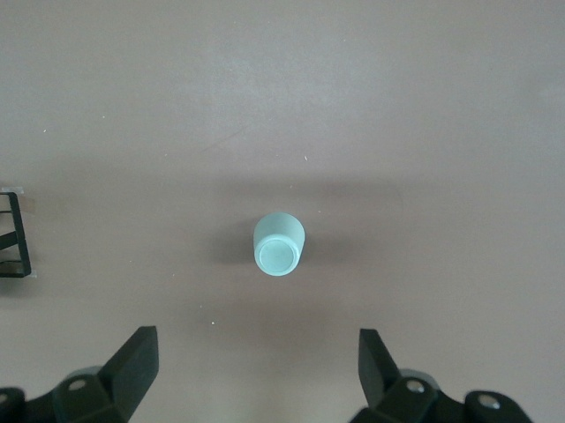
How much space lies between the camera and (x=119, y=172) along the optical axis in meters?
0.491

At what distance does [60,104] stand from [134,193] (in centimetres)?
15.6

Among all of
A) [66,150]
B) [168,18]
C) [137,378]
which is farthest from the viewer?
[66,150]

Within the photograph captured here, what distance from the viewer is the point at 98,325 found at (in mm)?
552

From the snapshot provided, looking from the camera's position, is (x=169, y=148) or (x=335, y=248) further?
(x=335, y=248)

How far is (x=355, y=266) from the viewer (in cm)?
52.0

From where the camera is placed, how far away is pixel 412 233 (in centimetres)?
50.6

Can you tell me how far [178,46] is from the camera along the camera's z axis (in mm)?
449

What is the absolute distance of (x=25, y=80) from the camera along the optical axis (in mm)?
463

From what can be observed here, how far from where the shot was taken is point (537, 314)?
0.534 meters

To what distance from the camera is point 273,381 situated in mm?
572

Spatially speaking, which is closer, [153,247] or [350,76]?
[350,76]

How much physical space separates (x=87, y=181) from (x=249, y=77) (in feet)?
0.911

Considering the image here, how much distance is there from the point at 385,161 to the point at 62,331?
57.8cm

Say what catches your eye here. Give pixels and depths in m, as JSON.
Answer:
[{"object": "pale mint green cup", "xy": [280, 243], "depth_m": 0.425}]

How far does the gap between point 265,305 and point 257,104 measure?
30.3cm

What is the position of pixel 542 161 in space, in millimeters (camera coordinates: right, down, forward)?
(364, -72, 477)

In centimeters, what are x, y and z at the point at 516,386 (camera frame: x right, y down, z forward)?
(38.8, 29.1, 56.6)
